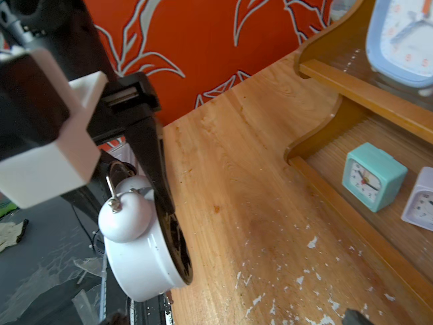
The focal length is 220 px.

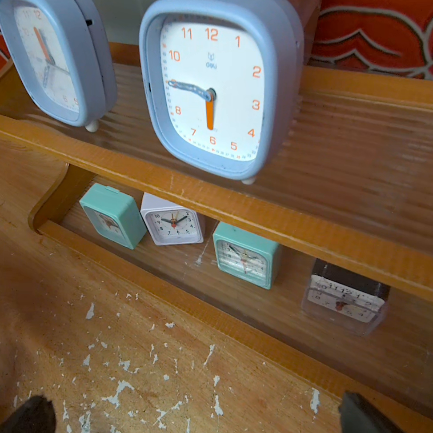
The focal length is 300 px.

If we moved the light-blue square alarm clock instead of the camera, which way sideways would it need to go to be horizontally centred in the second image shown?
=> right
